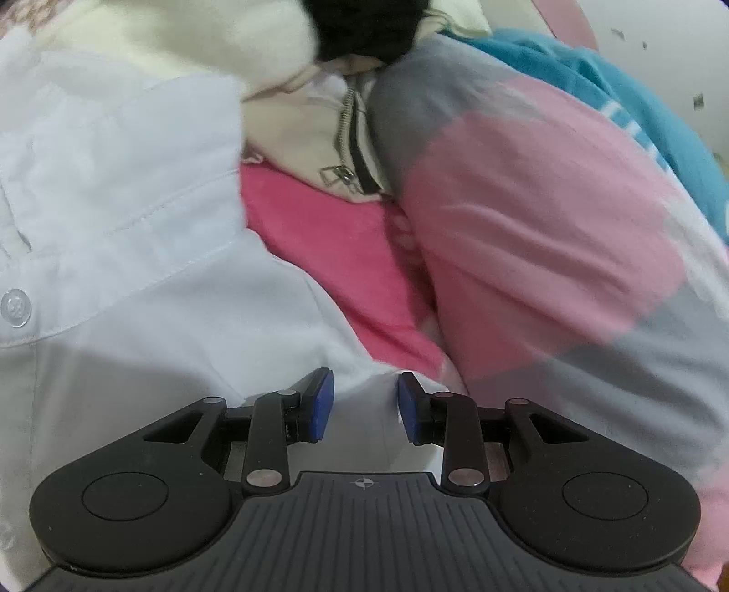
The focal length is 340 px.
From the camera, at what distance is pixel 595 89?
0.205m

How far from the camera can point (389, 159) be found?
0.828 ft

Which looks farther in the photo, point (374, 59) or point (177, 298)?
point (374, 59)

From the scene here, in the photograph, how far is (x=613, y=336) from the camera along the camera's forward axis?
15.1 cm

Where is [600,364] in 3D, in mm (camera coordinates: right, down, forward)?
(131, 36, 157)

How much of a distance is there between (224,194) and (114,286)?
0.190ft

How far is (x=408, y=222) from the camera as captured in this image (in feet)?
0.841

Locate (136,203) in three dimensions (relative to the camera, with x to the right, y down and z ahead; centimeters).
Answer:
(-8.4, -3.5, 10.0)

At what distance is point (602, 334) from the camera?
0.506ft

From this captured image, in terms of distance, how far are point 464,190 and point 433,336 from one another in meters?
0.102

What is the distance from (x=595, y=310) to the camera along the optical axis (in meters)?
0.156

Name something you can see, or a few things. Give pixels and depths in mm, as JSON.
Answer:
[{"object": "white button shirt", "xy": [136, 254], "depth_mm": 99}, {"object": "pink bed sheet", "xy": [328, 254], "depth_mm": 193}, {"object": "cream zip garment", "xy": [328, 150], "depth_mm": 231}]

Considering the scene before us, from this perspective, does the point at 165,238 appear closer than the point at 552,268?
Yes

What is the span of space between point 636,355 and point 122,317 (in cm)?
23.8

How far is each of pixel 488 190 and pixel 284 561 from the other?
0.205 m

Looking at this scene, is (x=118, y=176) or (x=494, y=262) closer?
(x=118, y=176)

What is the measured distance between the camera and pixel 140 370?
9.2 centimetres

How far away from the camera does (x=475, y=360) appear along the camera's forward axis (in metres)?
0.218
